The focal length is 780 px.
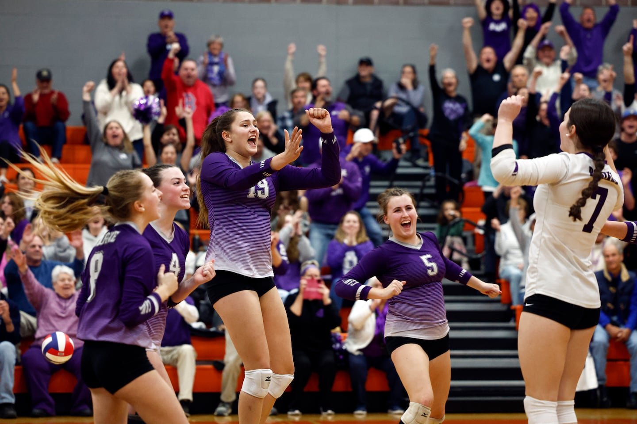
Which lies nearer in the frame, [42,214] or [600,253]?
[42,214]

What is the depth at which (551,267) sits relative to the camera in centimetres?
391

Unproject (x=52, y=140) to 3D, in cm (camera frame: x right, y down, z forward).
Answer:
(-404, -109, 1180)

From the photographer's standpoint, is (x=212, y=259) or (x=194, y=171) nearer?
(x=212, y=259)

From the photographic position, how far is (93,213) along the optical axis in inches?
151

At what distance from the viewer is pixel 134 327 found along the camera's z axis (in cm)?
357

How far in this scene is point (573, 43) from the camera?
13516 mm

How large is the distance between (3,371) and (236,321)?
13.9 ft

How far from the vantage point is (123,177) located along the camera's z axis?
385 centimetres

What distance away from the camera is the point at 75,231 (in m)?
8.88

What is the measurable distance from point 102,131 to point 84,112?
1.15ft

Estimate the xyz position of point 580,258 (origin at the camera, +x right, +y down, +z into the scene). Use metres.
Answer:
(1.33, 0.24, 3.93)

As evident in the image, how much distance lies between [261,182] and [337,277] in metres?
4.66

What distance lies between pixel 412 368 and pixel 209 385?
405 centimetres

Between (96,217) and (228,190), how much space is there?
931 millimetres

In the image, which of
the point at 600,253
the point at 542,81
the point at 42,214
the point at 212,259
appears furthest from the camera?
the point at 542,81

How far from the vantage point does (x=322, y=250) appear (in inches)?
379

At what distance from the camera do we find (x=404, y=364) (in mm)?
4699

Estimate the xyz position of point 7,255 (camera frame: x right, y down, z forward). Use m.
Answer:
(-3.29, 0.46, 8.22)

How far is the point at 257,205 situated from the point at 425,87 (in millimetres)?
10232

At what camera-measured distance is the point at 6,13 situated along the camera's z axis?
13.5m

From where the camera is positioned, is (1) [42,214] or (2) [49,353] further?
(2) [49,353]

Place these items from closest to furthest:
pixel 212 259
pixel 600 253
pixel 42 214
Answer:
pixel 42 214 → pixel 212 259 → pixel 600 253
